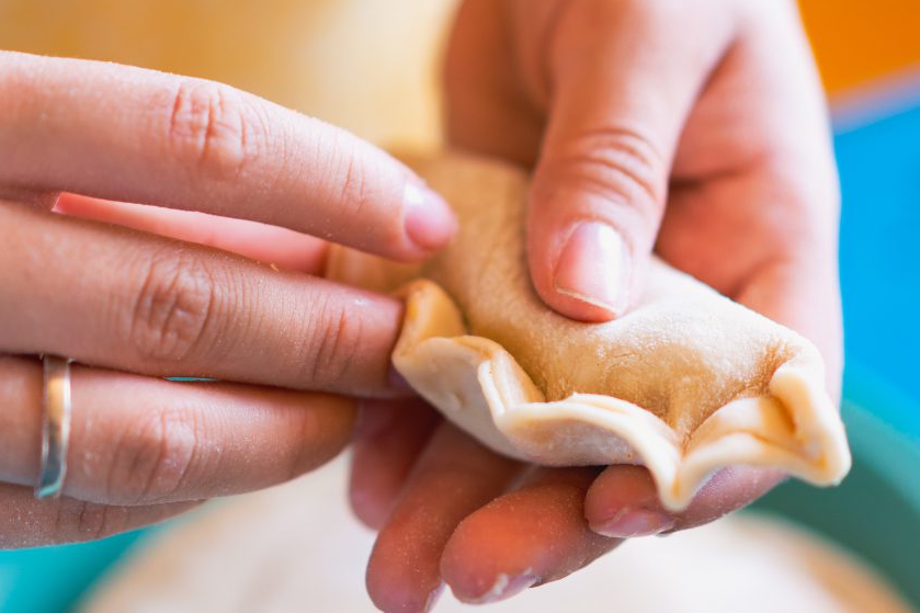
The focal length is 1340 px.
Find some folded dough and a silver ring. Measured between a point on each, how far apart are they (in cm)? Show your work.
Folded dough: at (605, 371), depth ≈ 20.4 cm
Silver ring: at (53, 424), depth ≈ 19.6 cm
Offset in the image plane ≈ 8.2 cm
Depth offset = 20.4 - 19.6 = 0.8 cm
Distance = √(offset in the image plane² + depth offset²) = √(8.2² + 0.8²) = 8.2 cm
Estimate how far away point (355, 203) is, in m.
0.212
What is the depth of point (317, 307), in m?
0.218
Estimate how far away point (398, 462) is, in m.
0.264
